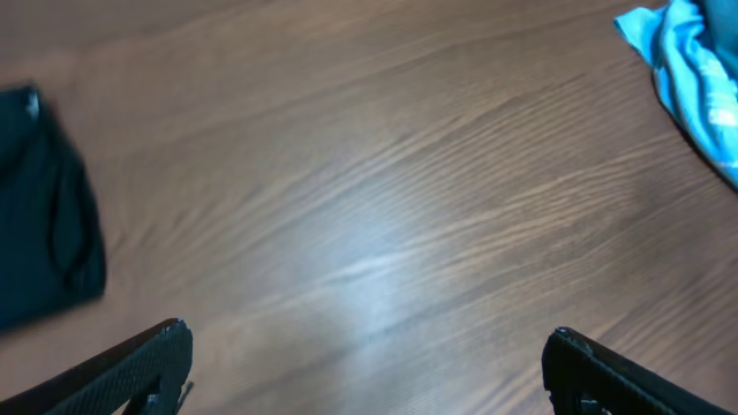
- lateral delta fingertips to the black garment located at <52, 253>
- 282 mm left.
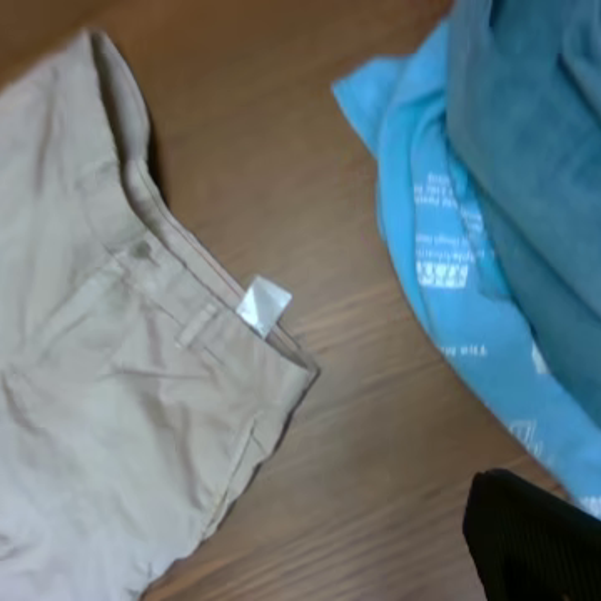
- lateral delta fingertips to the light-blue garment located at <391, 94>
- 141 mm right.
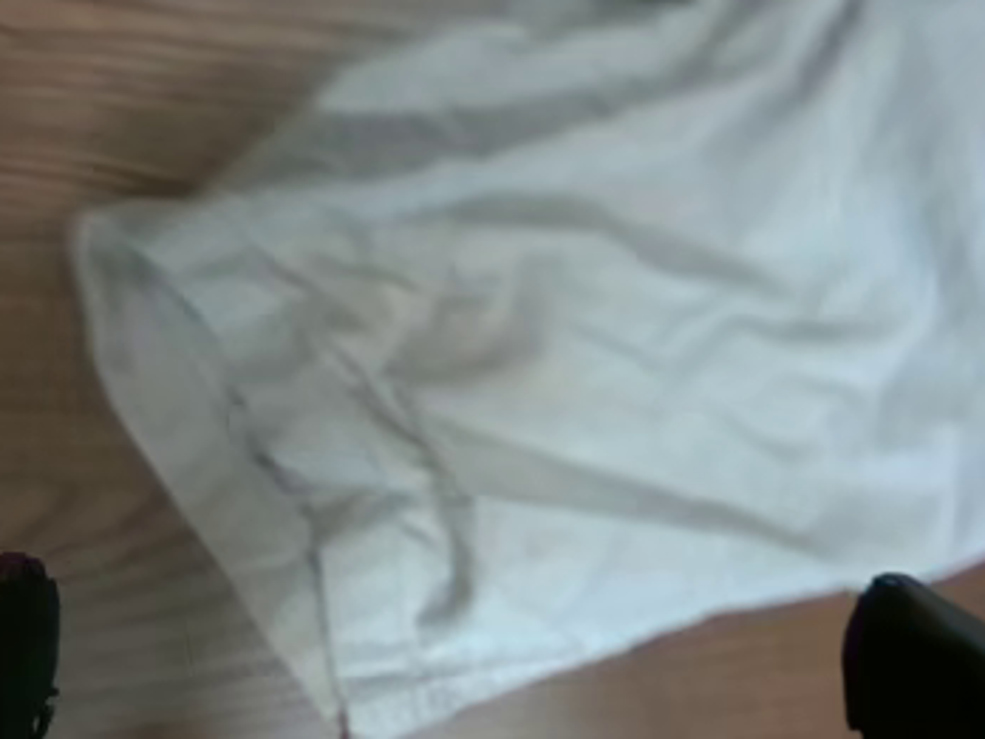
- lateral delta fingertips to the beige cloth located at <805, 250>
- 128 mm right.
